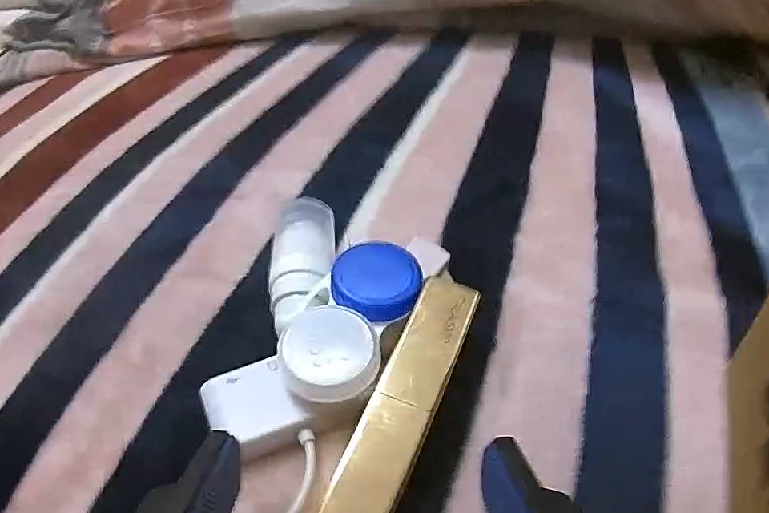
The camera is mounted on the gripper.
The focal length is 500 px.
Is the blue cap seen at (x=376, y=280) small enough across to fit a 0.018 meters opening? No
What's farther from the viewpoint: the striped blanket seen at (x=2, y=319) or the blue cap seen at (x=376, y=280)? The striped blanket
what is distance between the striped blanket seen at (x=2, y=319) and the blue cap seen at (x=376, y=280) 18.0 centimeters
